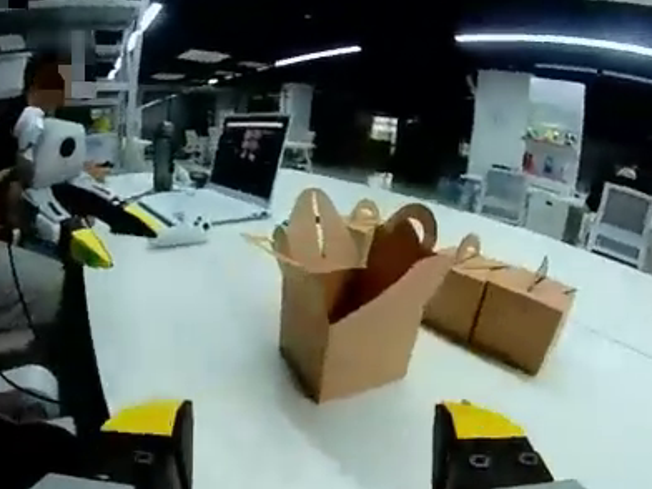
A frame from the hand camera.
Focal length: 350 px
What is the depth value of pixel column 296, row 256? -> 13.4 inches.
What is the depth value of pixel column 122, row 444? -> 2.8 inches.
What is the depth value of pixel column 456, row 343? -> 15.1 inches.
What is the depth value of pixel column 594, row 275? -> 25.8 inches.
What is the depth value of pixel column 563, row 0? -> 76.4 inches.
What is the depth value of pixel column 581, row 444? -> 8.4 inches.
